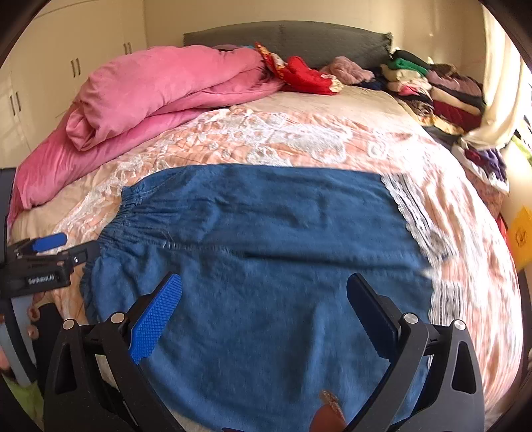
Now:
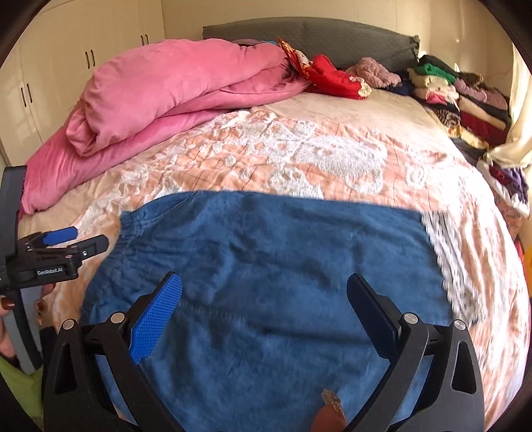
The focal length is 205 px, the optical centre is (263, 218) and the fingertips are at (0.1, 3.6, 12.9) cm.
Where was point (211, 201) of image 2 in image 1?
[199, 171]
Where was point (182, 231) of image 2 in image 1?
[175, 194]
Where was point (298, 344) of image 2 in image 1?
[274, 266]
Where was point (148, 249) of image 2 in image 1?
[147, 210]
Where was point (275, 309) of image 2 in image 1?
[253, 238]
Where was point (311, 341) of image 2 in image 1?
[285, 263]
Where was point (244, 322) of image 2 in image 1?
[228, 250]
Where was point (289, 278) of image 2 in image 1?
[264, 220]
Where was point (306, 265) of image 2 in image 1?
[277, 211]
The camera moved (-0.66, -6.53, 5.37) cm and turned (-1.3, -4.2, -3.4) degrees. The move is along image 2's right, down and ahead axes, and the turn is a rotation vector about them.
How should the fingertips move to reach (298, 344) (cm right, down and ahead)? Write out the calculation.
In image 1: (274, 266)
Lens distortion: too large to triangulate
Depth by eye ~ 15.3 cm
Right of the camera ~ 3.1 cm
Down from the camera ~ 11.0 cm
Offset = (right, down, depth) - fingertips = (3.1, 11.0, 15.3) - (0.1, 3.6, 12.9) = (3.0, 7.4, 2.4) cm
Between the fingers? no
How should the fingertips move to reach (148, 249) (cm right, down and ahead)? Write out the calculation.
In image 1: (147, 210)
Lens distortion: too large to triangulate
Depth by eye ~ 22.4 cm
Right of the camera ~ -14.4 cm
Down from the camera ~ 3.9 cm
Offset = (right, down, depth) - fingertips = (-14.4, 3.9, 22.4) - (0.1, 3.6, 12.9) = (-14.5, 0.3, 9.5) cm
Between the fingers? no
